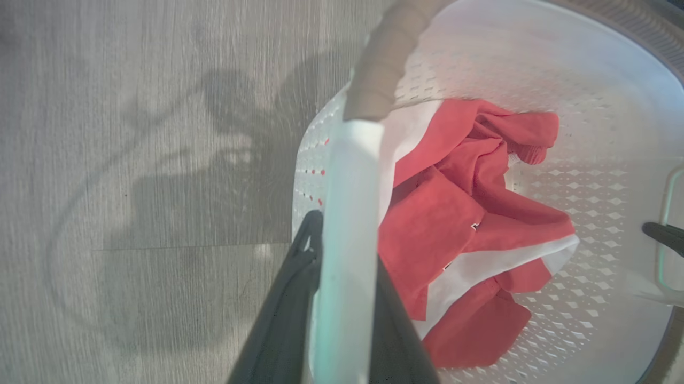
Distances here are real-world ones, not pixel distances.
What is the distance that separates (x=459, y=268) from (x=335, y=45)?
8.75 inches

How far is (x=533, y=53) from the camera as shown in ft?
0.461

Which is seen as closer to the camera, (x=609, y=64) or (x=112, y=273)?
(x=609, y=64)

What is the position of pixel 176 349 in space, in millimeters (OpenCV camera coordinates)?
(-150, 150, 231)

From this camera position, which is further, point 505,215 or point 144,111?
point 144,111

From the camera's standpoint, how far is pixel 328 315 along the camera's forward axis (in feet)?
0.200

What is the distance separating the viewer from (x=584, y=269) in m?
0.225

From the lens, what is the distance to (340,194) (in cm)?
6.6

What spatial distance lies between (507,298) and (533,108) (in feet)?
0.538

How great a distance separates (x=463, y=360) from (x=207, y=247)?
0.226m

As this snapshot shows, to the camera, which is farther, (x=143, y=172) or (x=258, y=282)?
(x=258, y=282)

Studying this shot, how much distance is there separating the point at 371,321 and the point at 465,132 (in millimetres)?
168

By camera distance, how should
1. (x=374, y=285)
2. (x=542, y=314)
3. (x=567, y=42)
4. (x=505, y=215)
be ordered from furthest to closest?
(x=542, y=314), (x=505, y=215), (x=567, y=42), (x=374, y=285)

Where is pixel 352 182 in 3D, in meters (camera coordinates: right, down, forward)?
(0.003, -0.001, 0.066)

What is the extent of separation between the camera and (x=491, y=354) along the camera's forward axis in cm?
20.1

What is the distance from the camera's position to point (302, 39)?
23.9 cm

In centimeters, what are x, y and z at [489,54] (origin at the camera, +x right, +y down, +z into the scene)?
(8.3, -7.3, 14.4)

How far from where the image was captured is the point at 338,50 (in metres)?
0.250

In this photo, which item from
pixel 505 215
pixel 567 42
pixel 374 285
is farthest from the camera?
pixel 505 215

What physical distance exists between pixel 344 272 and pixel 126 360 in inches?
11.04

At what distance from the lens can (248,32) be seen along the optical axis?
225 mm

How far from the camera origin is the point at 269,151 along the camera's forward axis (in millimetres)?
239

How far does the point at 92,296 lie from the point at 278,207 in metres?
0.168
